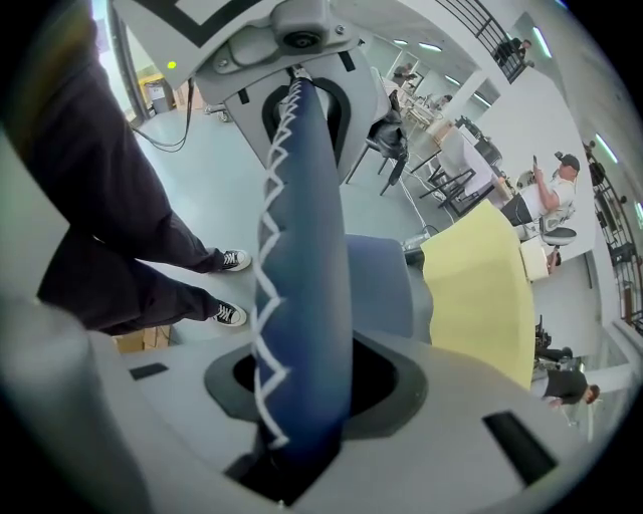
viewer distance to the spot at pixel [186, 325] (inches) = 24.1
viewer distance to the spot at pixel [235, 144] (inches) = 46.1
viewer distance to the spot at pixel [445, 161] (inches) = 44.7
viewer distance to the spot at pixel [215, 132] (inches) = 46.2
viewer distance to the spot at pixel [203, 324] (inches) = 25.4
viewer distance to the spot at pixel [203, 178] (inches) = 37.6
